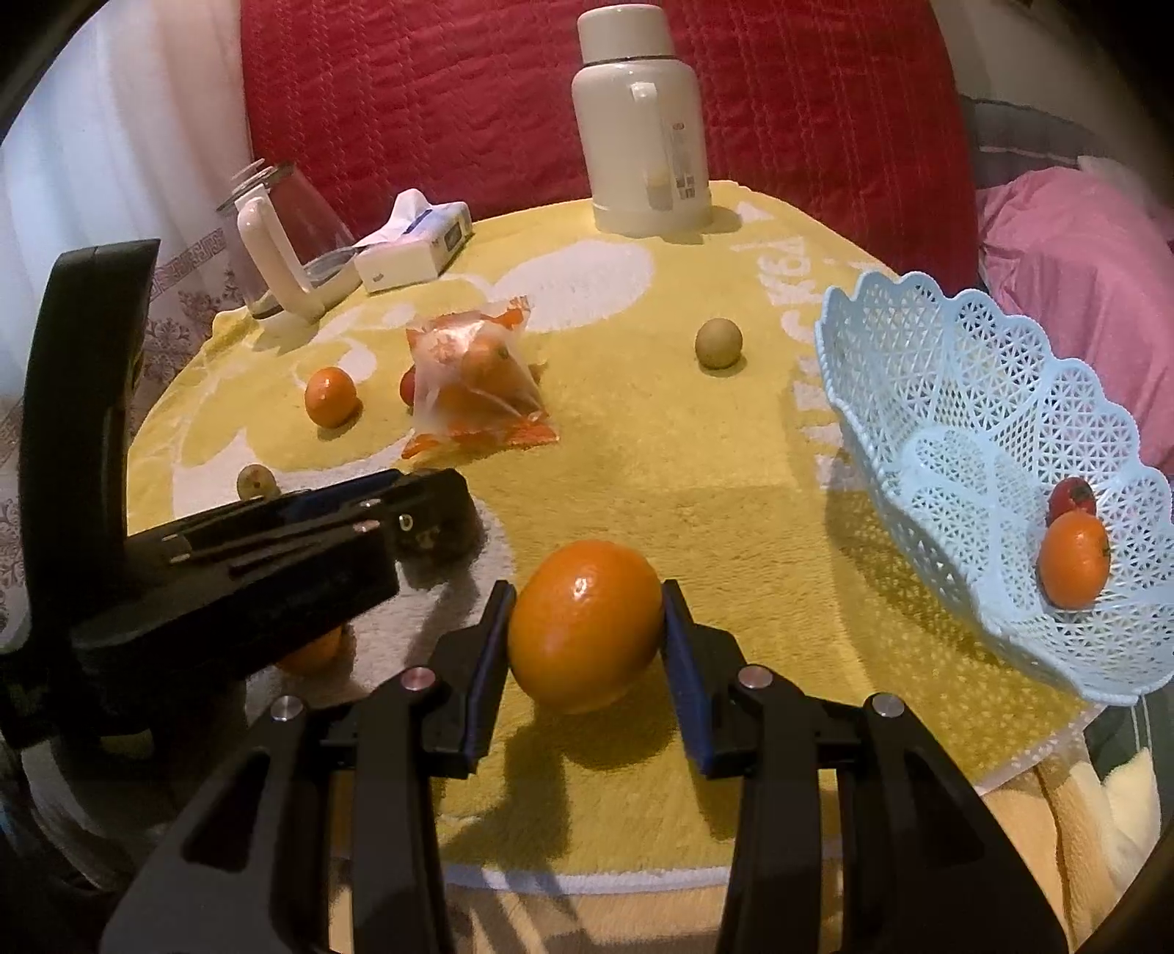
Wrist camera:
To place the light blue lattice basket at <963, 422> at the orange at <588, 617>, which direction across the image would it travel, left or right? left
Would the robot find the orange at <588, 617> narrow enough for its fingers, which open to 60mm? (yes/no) yes
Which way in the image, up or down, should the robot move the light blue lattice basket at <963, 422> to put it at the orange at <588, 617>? down
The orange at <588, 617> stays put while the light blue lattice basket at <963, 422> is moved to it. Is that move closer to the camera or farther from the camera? closer
